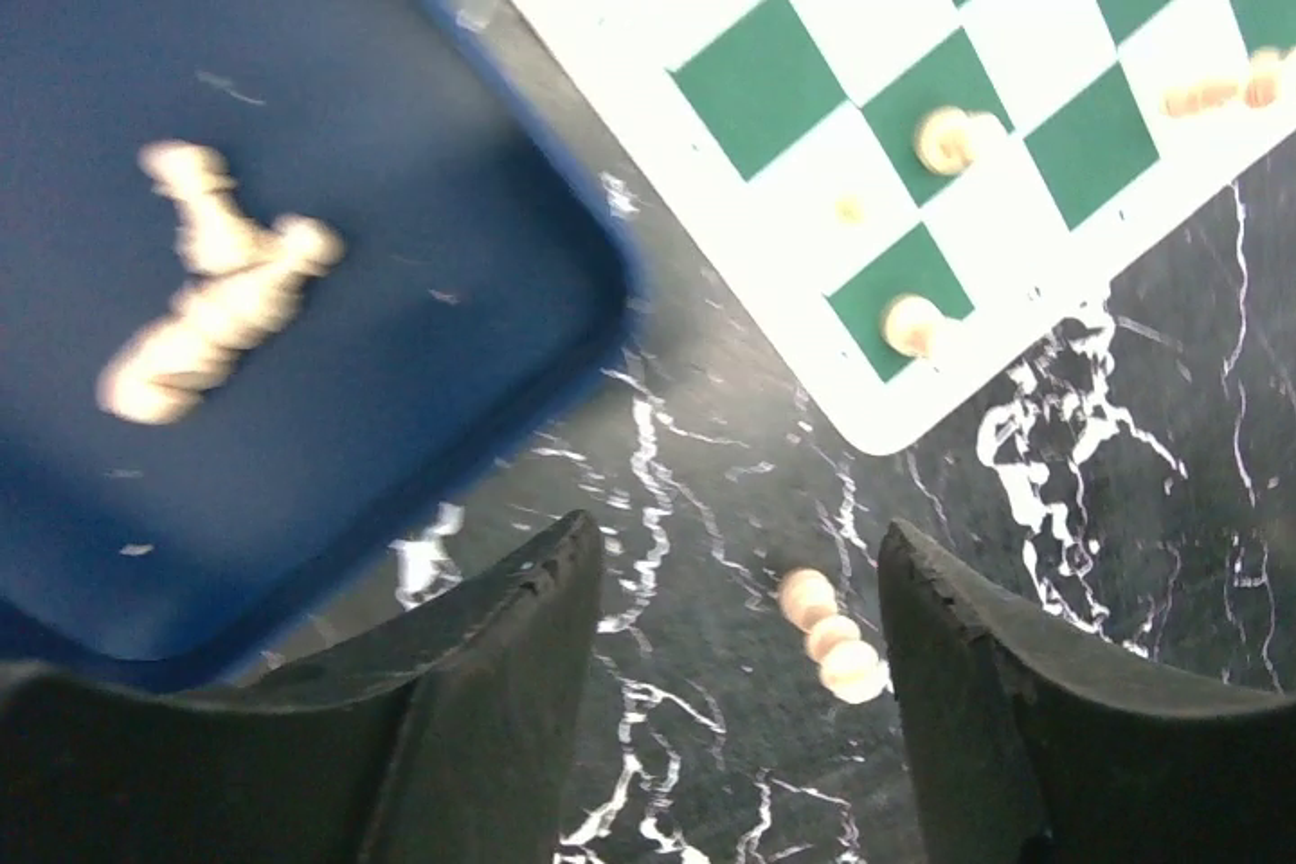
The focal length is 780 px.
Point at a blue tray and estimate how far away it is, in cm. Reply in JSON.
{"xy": [458, 332], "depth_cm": 20.5}
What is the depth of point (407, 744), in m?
0.065
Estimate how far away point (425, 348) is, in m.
0.204
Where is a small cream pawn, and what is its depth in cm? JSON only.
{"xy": [956, 135], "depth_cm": 20.8}
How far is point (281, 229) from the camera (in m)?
0.186
